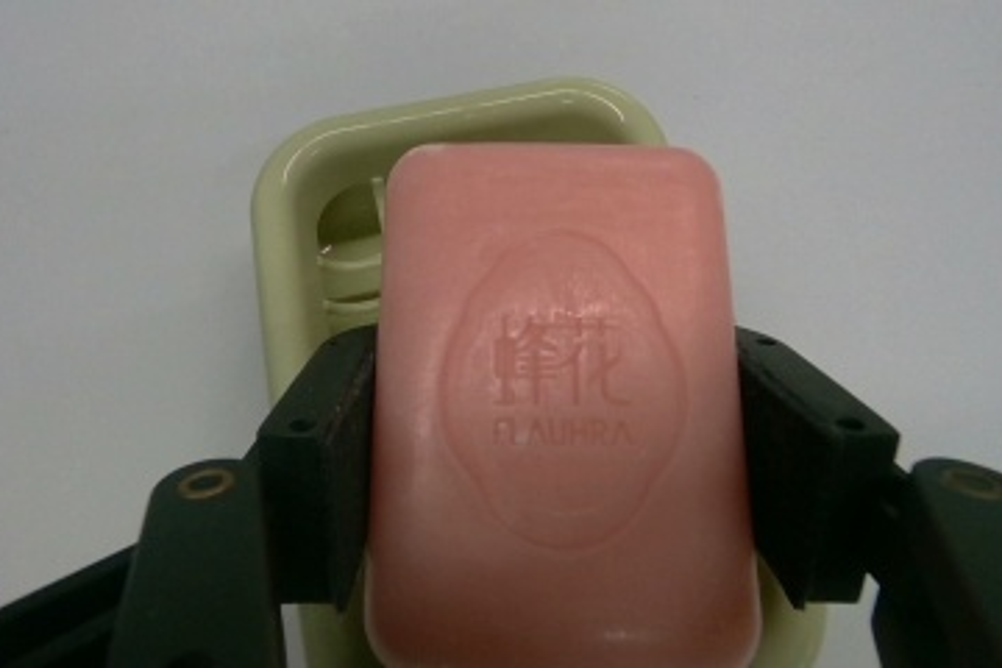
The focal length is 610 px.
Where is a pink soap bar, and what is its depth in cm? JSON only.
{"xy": [560, 538], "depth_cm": 7.0}
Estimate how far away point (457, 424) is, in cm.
7.3
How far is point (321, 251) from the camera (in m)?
0.135
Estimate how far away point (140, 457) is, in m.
0.134
